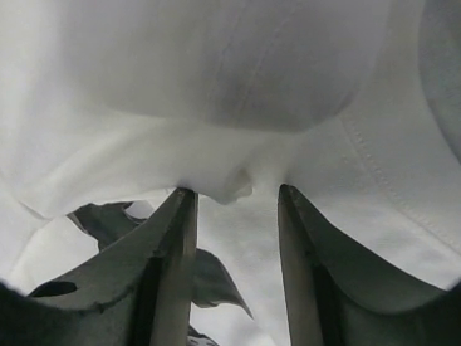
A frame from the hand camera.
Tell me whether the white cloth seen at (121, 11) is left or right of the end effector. left
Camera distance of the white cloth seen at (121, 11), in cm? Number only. 11.7
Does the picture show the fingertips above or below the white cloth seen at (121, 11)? below
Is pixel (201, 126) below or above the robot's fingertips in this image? above
